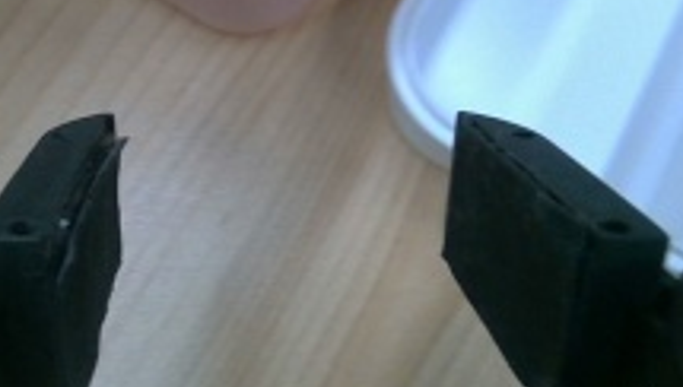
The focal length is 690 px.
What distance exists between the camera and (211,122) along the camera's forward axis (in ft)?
0.607

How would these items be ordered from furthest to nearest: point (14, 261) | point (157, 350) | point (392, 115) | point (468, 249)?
point (392, 115) → point (157, 350) → point (468, 249) → point (14, 261)

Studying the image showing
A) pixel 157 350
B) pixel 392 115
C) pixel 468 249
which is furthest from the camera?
pixel 392 115

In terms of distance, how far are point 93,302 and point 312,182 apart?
0.106m

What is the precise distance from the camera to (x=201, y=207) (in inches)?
7.07

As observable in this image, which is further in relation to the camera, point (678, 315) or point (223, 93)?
point (223, 93)

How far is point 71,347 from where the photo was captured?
74 mm

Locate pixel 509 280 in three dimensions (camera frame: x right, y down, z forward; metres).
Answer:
(0.020, 0.011, 0.093)

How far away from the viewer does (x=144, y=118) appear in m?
0.183

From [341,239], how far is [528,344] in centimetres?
9.7

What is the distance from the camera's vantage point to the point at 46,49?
0.600 feet

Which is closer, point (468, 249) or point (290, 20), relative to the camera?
point (468, 249)

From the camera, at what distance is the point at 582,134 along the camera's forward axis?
19.8 centimetres

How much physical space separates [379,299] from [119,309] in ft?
0.216

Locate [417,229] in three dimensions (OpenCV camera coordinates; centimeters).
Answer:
(1.9, 0.9, 18.6)

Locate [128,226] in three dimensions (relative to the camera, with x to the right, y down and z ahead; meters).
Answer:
(-0.056, 0.009, 0.176)

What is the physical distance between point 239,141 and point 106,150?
0.096 meters

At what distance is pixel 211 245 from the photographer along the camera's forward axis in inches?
7.01

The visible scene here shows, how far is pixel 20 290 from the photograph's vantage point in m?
0.067

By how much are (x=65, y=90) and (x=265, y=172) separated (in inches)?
2.39

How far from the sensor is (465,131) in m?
0.099

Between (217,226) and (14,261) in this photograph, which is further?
(217,226)
